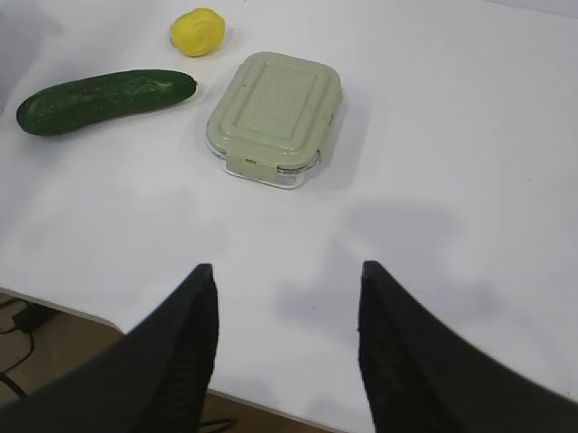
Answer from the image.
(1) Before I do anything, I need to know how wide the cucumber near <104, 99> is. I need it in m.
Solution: 0.041 m
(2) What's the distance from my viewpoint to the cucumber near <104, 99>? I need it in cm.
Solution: 42.9 cm
